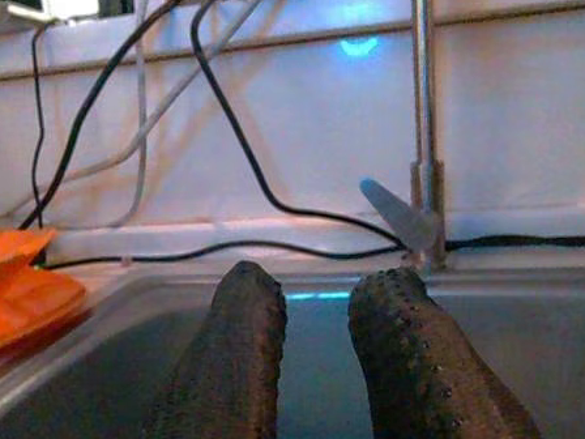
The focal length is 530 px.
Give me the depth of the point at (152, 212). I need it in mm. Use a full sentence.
The range from the camera to the point at (152, 212) is 542 mm.
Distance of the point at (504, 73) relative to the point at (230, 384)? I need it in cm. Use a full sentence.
The direct distance between the point at (230, 384) and the point at (504, 73) works out to 44.6 cm.
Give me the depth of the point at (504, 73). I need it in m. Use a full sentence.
The z-distance from the camera to the point at (504, 73) is 0.445 m.
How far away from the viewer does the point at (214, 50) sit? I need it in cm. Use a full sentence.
The range from the camera to the point at (214, 50) is 43.0 cm.
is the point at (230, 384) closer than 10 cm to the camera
Yes.
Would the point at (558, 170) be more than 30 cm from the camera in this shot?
Yes.
